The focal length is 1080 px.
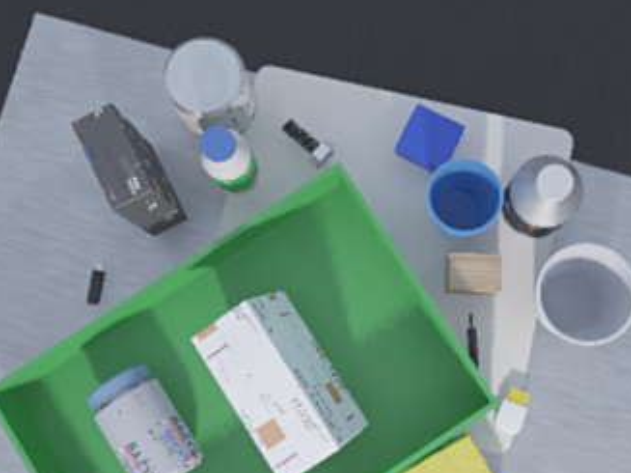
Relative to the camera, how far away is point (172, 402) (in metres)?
1.032

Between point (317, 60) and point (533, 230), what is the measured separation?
0.939 m

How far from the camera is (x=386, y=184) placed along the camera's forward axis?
105.1cm

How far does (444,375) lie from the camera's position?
1.021 meters

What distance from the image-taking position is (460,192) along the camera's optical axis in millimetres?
1042

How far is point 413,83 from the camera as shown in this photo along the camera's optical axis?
6.026 feet

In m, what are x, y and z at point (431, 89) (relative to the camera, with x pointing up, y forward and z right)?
(0.250, 1.834, 0.198)

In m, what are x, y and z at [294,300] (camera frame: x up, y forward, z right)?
(-0.061, 1.038, -0.020)

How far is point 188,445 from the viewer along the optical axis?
38.53 inches

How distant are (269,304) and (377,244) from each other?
13.4cm

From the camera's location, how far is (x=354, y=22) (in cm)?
185.7

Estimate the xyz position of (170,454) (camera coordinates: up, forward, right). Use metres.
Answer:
(-0.194, 0.964, -0.128)

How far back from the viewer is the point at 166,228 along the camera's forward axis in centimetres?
105.2

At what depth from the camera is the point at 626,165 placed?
1798 mm
